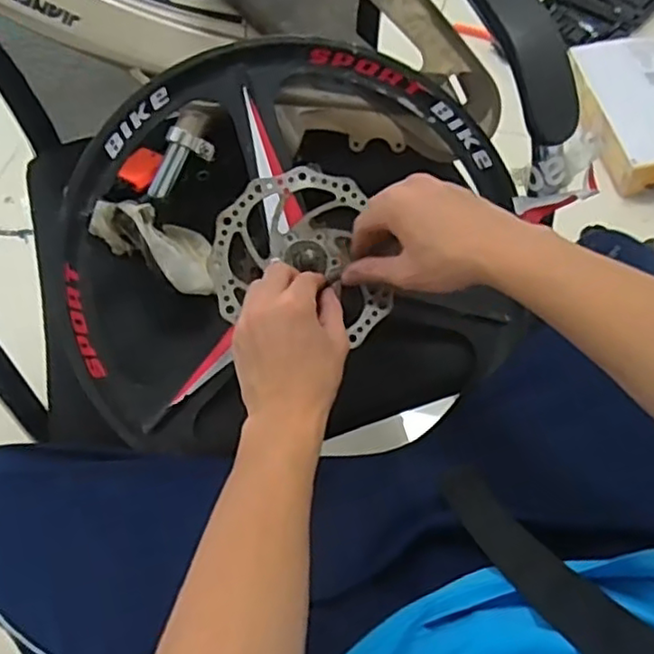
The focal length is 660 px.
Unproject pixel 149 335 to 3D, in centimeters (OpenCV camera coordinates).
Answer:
(-16.3, 0.8, 60.9)

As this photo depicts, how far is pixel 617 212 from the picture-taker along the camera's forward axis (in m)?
1.234

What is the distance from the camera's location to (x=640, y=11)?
4.948 ft

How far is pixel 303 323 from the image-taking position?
1.469ft

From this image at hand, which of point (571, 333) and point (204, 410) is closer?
point (571, 333)

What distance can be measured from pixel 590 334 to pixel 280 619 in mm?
226

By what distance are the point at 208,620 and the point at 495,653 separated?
15.3 centimetres

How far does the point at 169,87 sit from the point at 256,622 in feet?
1.484

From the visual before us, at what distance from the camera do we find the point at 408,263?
1.531ft

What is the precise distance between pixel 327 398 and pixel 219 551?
14.0cm

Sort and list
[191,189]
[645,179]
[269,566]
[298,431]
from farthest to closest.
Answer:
1. [645,179]
2. [191,189]
3. [298,431]
4. [269,566]

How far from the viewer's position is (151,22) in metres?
0.621

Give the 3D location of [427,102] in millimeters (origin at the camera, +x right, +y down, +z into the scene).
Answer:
(92, -204, 601)

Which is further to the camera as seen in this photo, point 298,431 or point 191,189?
point 191,189

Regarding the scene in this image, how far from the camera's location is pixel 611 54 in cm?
133.5

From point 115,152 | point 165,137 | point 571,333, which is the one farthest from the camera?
point 165,137

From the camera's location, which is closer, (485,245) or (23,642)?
(485,245)

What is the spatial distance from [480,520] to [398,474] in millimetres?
78

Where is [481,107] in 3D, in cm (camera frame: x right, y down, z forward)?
(15.6, -22.2, 66.9)

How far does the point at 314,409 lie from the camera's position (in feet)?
1.441

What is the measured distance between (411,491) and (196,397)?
20.3 cm

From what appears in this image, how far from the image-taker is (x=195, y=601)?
0.323 meters

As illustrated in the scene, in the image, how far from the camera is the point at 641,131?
1.327m
